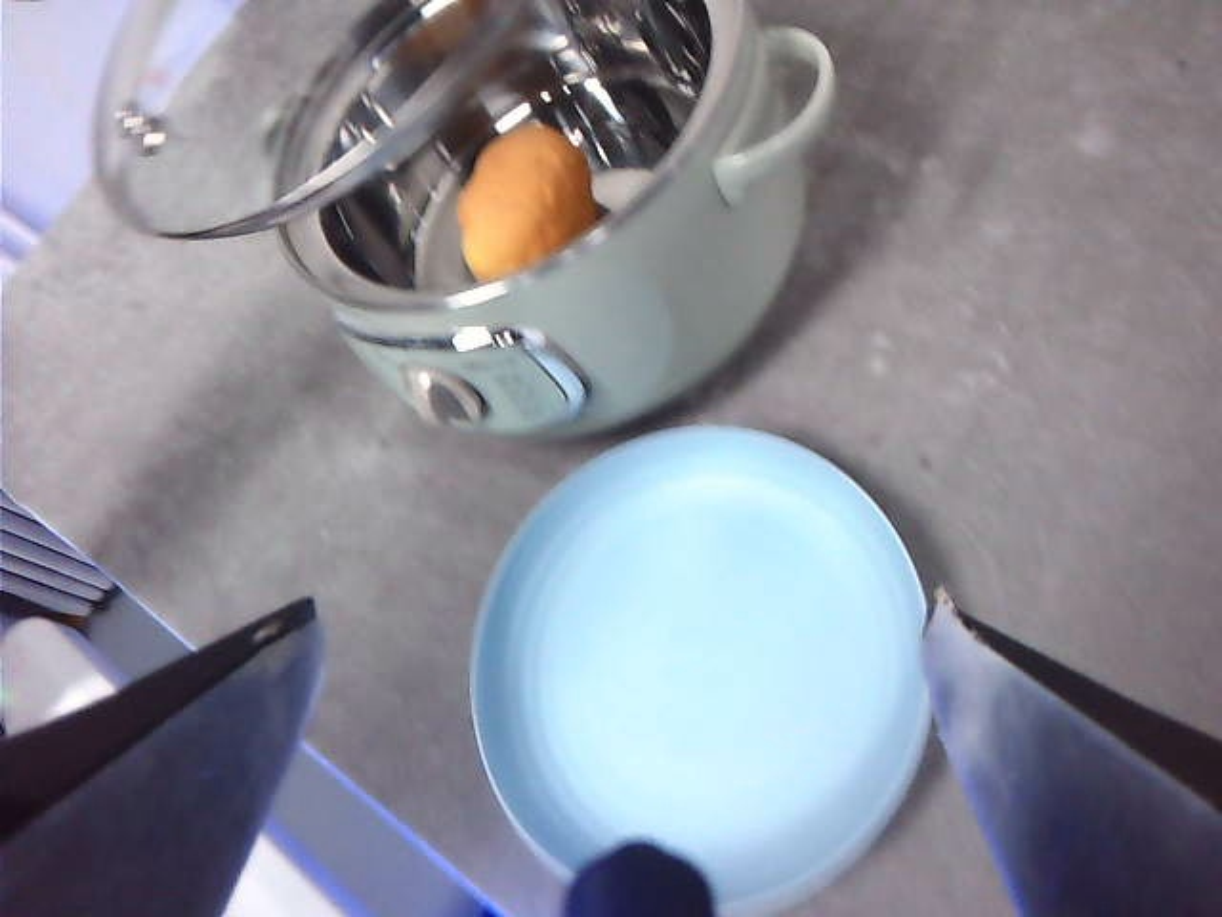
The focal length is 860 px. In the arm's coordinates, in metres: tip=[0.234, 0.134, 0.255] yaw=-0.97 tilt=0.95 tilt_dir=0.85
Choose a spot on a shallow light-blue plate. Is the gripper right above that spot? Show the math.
Shallow light-blue plate: at (697, 652)
Spot straight below the gripper: (820, 833)
Offset right in the picture ≈ -0.046 m
Offset up in the picture ≈ 0.076 m
Picture right, in the arm's axes = (cos(yaw), sin(yaw)) = (cos(-0.97), sin(-0.97)) = (0.565, -0.825)
Picture up, in the arm's axes = (-sin(yaw), cos(yaw)) = (0.825, 0.565)
Move = offset right × picture right + offset up × picture up = -0.046 × (0.565, -0.825) + 0.076 × (0.825, 0.565) = (0.037, 0.081) m
Target = tip + move = (0.234, 0.134) + (0.037, 0.081) = (0.271, 0.215) m
Distance to move = √(0.037² + 0.081²) = 0.089 m
Lined up (within 0.02 m)? 0.089 ≥ 0.02, so no
